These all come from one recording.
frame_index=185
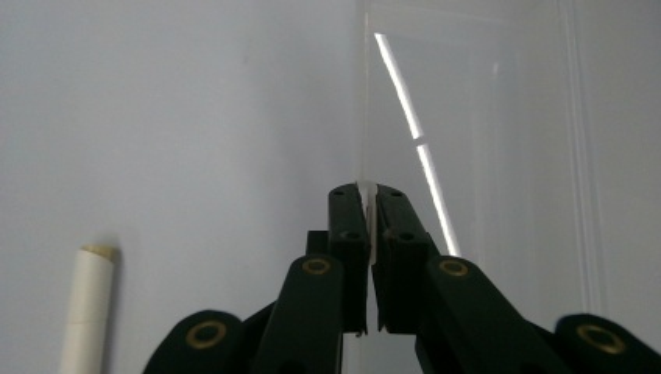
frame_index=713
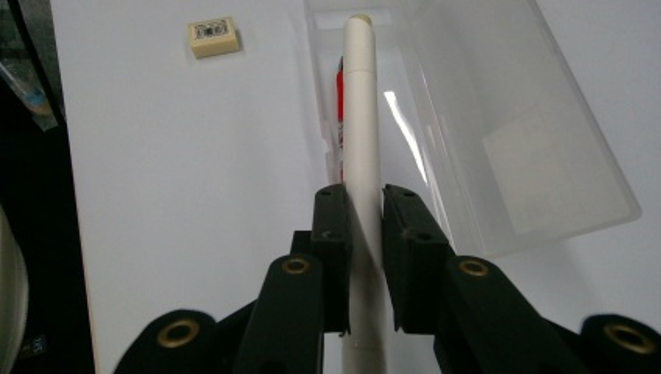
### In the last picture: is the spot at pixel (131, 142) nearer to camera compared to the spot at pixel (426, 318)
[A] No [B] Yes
A

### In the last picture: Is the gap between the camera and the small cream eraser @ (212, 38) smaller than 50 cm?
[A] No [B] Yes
B

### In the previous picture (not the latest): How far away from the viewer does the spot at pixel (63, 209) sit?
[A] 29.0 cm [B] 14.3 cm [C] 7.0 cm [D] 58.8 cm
B

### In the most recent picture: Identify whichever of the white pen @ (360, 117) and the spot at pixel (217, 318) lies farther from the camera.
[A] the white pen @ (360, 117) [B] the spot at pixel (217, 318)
B

